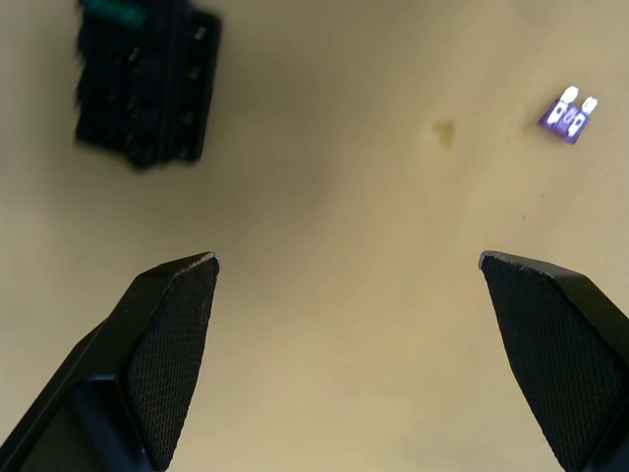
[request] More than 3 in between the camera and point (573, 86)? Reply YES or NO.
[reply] YES
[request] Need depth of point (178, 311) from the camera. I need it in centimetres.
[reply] I'd say 7.5 cm.
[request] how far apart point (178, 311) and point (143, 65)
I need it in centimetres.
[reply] They're about 10.5 cm apart.
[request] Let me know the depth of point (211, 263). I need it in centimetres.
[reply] Its depth is about 9.6 cm.
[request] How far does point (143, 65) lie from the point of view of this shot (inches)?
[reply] 5.5 in.
